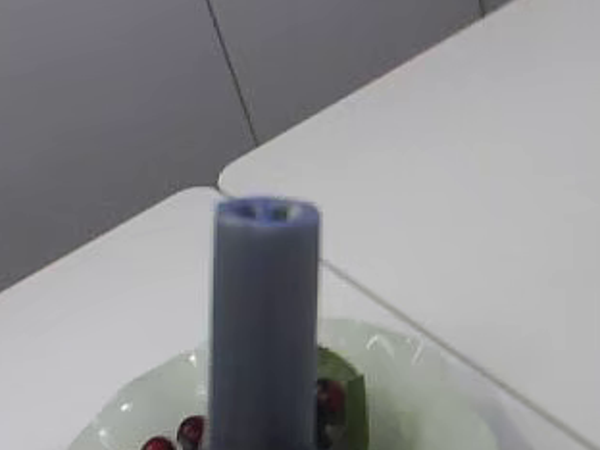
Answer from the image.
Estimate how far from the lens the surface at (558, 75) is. 30.9 inches
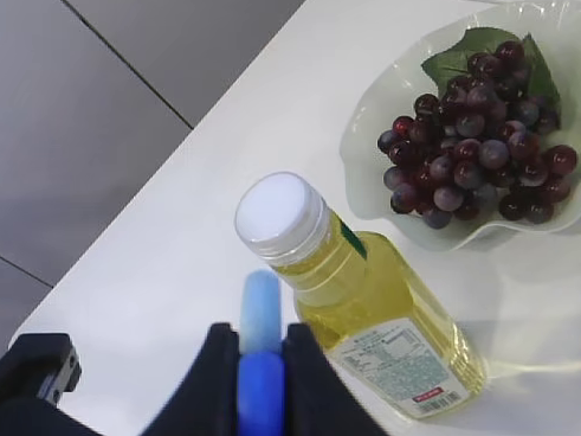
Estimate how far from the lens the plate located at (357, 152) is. 18.8 inches
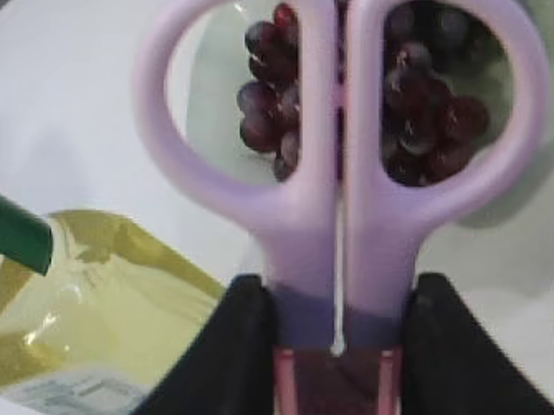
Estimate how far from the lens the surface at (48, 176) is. 22.0 inches
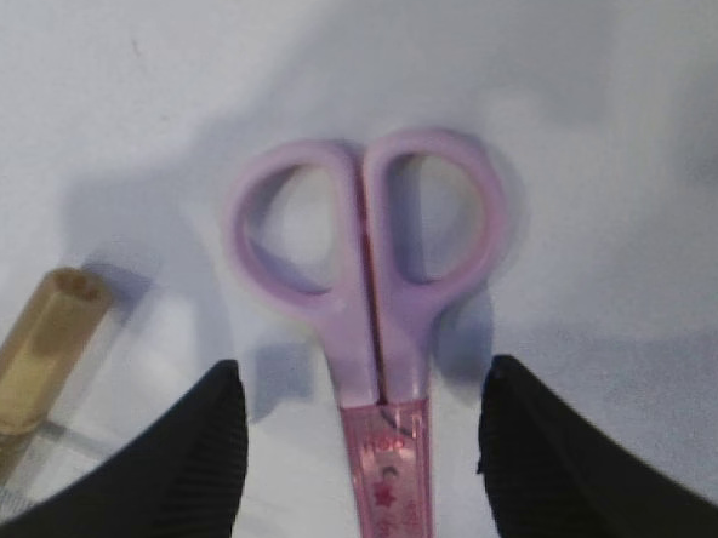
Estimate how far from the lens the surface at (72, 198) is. 4.5 inches
